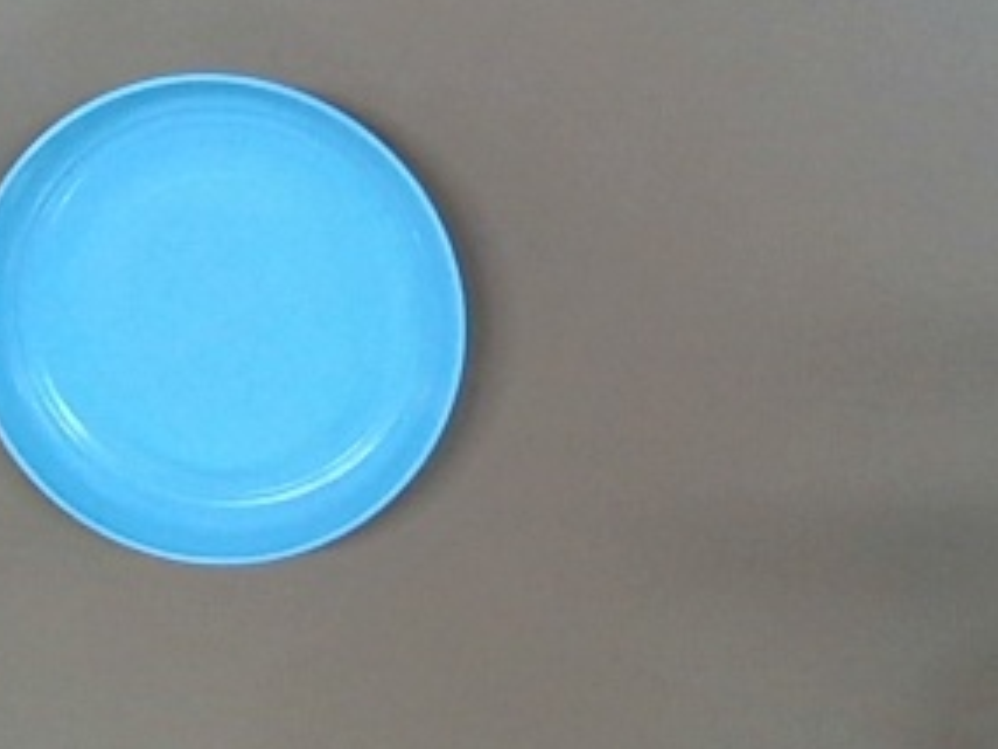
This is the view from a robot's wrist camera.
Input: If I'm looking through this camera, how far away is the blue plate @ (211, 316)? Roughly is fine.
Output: 22 inches
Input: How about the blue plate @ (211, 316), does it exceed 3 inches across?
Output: yes
